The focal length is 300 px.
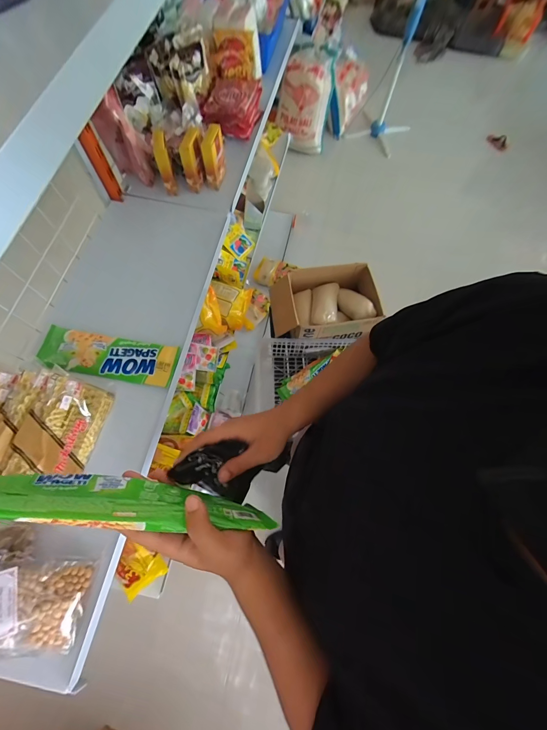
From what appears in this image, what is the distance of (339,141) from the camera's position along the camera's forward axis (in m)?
2.070

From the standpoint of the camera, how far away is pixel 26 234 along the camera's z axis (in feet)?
1.760

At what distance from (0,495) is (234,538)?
19.1 cm

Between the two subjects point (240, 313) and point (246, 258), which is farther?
point (246, 258)

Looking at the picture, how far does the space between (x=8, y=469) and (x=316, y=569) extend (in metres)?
0.454

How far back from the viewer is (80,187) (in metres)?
0.661

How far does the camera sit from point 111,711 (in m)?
1.456

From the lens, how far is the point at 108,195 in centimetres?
70.3

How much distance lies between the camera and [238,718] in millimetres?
1719

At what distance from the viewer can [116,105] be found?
0.649 m

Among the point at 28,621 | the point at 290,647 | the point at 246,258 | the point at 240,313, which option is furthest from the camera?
the point at 246,258

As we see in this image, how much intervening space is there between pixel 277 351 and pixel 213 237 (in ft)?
1.423

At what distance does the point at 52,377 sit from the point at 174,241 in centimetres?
44.3

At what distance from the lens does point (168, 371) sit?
55.4 centimetres

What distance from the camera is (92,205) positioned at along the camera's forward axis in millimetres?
696

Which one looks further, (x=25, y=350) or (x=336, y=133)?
(x=336, y=133)

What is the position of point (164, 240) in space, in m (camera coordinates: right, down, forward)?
(-0.270, -0.308, 0.740)

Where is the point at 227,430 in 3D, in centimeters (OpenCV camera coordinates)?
(-5.6, 8.0, 36.7)

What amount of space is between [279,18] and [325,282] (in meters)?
0.813

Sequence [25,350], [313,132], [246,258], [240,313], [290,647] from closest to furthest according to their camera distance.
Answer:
[290,647] < [25,350] < [240,313] < [246,258] < [313,132]

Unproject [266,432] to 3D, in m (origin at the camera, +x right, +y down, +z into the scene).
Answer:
(-0.009, 0.086, 0.382)

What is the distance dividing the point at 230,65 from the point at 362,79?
194.0 centimetres

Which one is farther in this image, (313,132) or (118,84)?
(313,132)
